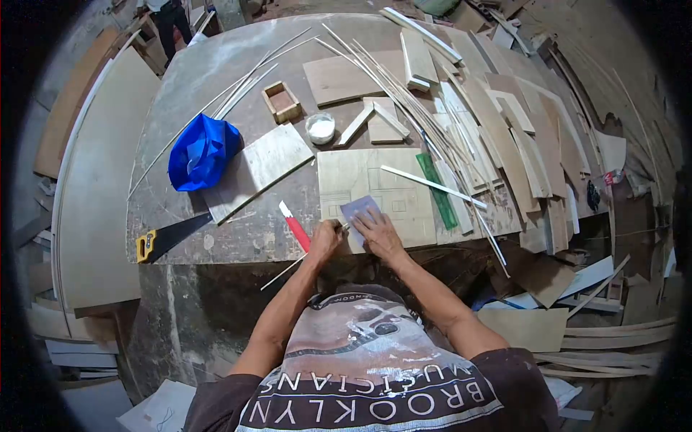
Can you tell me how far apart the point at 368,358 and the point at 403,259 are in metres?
0.30

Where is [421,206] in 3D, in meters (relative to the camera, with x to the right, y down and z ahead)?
(0.208, -0.045, 0.648)

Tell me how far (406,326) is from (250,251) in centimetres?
48.2

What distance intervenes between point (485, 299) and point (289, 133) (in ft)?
5.49

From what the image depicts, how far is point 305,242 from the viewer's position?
1.974 feet

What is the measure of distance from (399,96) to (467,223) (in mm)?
490

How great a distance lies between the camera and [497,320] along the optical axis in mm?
1352

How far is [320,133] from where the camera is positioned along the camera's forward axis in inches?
24.13

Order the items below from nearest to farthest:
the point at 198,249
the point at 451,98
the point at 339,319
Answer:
the point at 339,319 < the point at 198,249 < the point at 451,98

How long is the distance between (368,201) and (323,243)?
196 mm

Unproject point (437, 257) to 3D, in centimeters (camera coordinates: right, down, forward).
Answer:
(58.9, 24.8, 145.9)

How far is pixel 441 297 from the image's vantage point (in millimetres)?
413

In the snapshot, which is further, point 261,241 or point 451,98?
point 451,98

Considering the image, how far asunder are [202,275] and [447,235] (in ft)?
5.07

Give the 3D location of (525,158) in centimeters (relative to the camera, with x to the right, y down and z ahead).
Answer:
(62.8, -23.0, 60.0)

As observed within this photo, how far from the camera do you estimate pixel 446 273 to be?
1.46 meters

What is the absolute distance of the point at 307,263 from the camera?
18.58 inches

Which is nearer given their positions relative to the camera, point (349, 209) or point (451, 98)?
point (349, 209)

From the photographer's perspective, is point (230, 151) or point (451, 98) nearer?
point (230, 151)

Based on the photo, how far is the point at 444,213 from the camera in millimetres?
657

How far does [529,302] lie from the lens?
1.13 meters

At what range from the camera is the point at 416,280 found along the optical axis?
1.538 feet

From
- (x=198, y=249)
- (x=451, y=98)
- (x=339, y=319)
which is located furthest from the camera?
(x=451, y=98)
